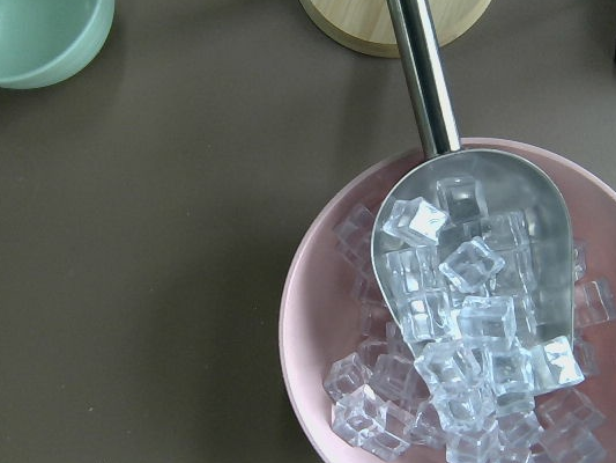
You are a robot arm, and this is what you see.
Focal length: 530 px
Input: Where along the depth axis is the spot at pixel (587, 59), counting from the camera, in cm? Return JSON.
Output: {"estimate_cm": 36.8}
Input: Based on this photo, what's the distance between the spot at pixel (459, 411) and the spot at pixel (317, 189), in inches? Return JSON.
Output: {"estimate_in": 7.0}
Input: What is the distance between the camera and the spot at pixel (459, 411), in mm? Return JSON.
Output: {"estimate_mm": 271}
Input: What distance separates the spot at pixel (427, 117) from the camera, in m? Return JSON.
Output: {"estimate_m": 0.254}
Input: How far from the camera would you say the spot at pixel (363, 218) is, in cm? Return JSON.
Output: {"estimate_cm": 30.5}
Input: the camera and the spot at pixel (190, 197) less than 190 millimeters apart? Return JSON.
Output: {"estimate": false}
